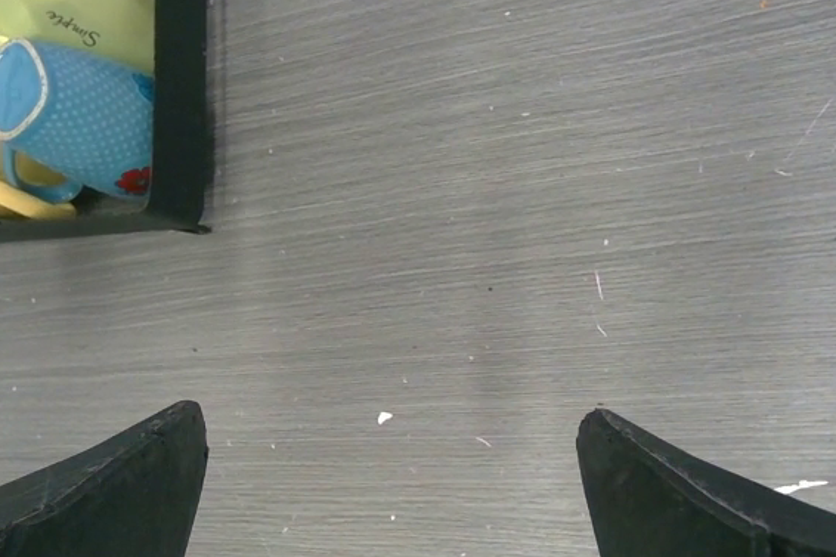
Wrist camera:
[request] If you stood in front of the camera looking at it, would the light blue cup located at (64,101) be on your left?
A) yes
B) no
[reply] B
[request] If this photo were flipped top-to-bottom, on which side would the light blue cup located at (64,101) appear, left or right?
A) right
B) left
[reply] B
